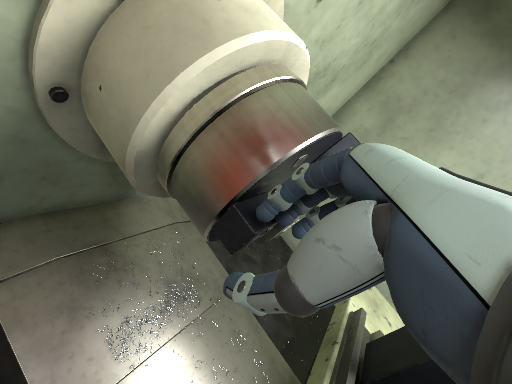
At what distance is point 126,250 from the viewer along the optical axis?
0.34 meters

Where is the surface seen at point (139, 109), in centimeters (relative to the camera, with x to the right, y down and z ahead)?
(-7.2, -5.1, 16.3)

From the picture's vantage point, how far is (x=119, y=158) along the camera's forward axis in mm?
195

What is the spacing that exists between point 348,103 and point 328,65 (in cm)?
28.3

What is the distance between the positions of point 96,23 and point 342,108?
2.174 feet

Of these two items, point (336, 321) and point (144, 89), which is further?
point (336, 321)

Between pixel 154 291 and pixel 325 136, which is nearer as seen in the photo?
pixel 325 136

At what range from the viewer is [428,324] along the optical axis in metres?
0.06

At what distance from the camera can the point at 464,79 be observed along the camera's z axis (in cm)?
59.9

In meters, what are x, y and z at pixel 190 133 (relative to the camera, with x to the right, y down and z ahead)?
(-0.043, -0.039, 0.173)

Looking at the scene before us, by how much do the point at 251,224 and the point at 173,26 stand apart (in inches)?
5.11

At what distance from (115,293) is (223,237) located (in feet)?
0.68

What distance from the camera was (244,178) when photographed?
0.16 meters

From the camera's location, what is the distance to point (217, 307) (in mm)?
386

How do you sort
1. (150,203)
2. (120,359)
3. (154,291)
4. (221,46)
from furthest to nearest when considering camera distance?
1. (150,203)
2. (154,291)
3. (120,359)
4. (221,46)

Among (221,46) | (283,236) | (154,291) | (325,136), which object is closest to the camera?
(221,46)

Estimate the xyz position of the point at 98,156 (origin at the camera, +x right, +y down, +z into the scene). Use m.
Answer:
(-0.163, -0.037, 0.273)

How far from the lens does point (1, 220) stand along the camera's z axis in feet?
0.89

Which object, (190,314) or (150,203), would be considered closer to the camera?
(190,314)

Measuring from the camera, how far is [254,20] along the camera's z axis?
0.564ft

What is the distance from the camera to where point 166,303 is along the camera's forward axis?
331 mm

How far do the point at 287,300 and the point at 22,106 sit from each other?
23.2cm

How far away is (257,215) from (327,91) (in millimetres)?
487
